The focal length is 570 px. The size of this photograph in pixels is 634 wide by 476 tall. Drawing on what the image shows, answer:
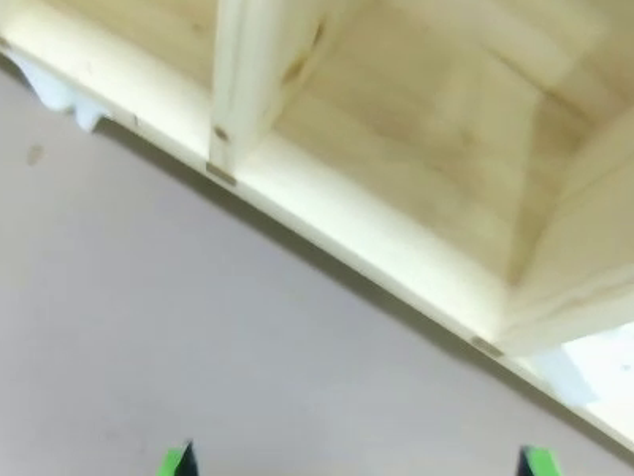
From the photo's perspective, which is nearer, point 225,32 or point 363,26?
point 225,32

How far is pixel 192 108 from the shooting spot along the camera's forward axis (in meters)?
0.333

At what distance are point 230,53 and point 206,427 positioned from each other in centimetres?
22.7

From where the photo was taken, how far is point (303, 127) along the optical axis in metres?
0.344

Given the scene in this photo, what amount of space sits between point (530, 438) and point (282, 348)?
193 mm

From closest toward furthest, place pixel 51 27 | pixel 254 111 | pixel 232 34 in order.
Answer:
pixel 232 34, pixel 254 111, pixel 51 27

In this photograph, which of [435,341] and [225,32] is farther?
[435,341]

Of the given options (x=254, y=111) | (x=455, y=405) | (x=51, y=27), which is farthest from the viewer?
(x=455, y=405)

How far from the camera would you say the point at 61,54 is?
12.93 inches

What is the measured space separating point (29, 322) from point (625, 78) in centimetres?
42.0

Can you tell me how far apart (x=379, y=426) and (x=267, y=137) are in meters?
0.199

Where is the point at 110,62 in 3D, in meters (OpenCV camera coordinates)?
(-0.128, -0.111, 0.333)

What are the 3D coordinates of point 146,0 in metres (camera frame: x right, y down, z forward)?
(-0.113, -0.161, 0.353)

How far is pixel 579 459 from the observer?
0.384 meters

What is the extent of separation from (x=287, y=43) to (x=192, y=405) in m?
0.223

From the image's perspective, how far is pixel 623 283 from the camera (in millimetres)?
222

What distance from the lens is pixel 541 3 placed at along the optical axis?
32.5cm

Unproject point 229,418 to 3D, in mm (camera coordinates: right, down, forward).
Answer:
(-56, 112, 347)

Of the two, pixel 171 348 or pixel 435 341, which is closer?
pixel 171 348

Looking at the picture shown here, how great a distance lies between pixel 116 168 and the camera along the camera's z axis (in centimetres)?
38.6

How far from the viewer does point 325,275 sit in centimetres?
39.1

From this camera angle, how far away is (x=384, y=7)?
388 millimetres

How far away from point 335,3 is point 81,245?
8.75 inches
